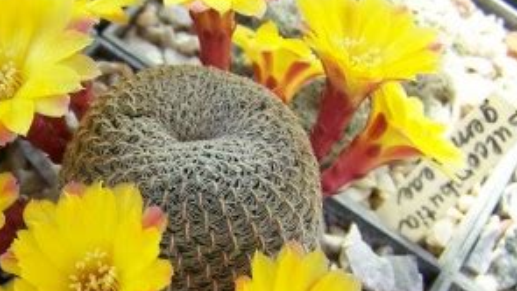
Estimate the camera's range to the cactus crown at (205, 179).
36.3 cm.
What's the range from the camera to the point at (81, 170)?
37.8 cm.
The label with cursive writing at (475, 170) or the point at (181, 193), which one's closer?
The point at (181, 193).
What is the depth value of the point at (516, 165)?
46.9 cm.
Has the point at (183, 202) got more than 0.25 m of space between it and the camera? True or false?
True.
